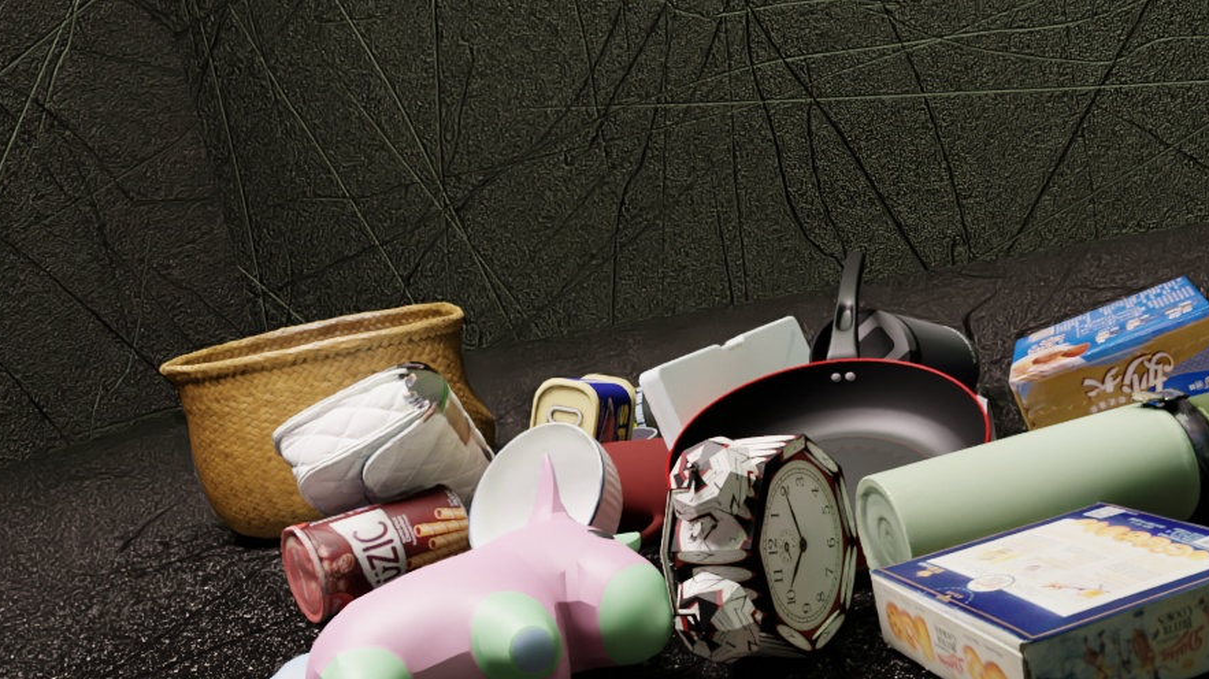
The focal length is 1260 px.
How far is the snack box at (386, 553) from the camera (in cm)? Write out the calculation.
Edge pixels: (286, 578), (468, 531)
Real size: about 13.9 cm
Size in the image = sqrt((468 - 286)^2 + (578 - 531)^2) = 188 px
Depth = focal length * real size / size in the image = 1260 * 13.9 / 188 = 93.2 cm
